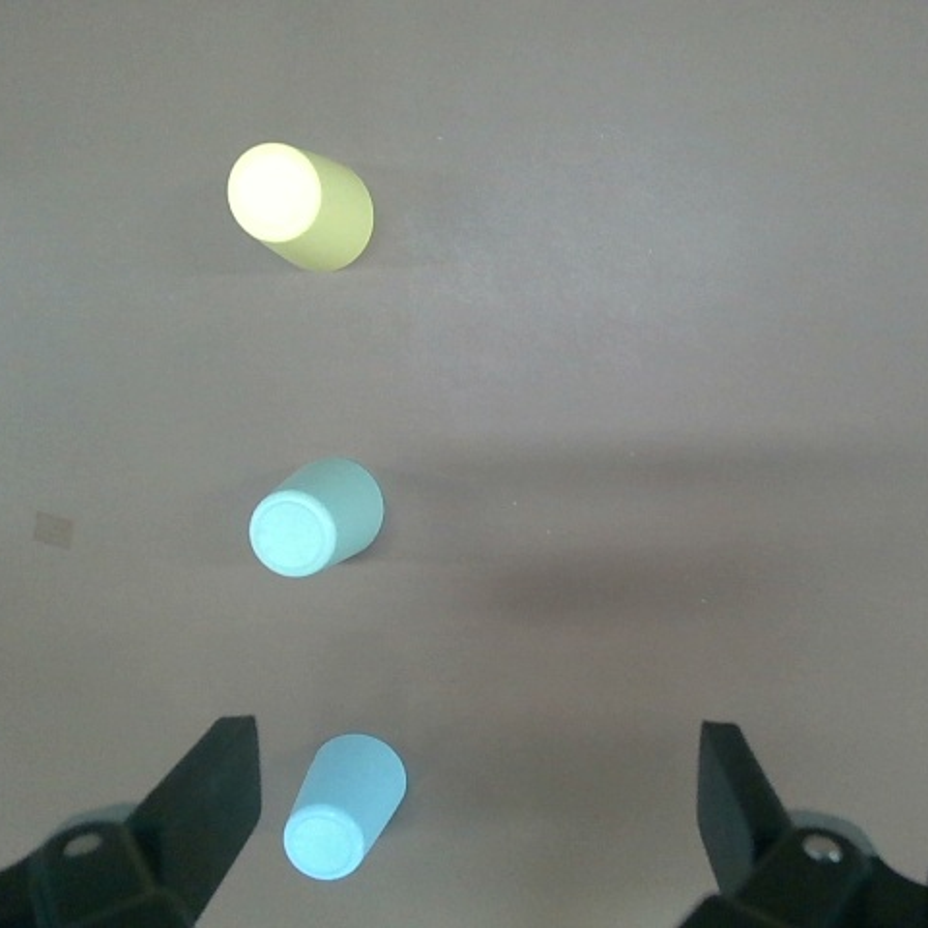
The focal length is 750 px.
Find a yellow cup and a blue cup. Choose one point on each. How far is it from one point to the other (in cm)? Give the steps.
Yellow cup: at (292, 198), depth: about 43.2 cm
Blue cup: at (352, 791), depth: about 52.3 cm
Gap in the image plane: about 38.4 cm
Depth gap = 52.3 - 43.2 = 9.1 cm
Total distance = sqrt(gap in the image plane^2 + depth gap^2) = sqrt(38.4^2 + 9.1^2) = 39.5 cm
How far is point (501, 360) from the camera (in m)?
0.529
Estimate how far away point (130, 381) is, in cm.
54.5
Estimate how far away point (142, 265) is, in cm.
53.1
